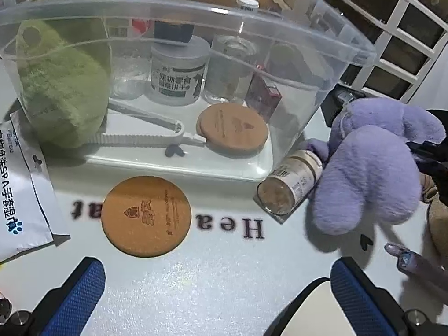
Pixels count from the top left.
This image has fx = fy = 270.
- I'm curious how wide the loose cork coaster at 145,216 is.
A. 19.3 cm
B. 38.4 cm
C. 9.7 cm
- C.
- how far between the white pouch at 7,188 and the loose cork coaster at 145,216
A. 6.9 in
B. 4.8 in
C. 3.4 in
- A.
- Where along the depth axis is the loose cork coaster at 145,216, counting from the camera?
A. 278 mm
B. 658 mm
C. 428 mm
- A.
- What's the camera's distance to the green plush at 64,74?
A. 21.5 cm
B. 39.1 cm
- A.
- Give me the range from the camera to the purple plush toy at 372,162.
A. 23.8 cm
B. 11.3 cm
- A.
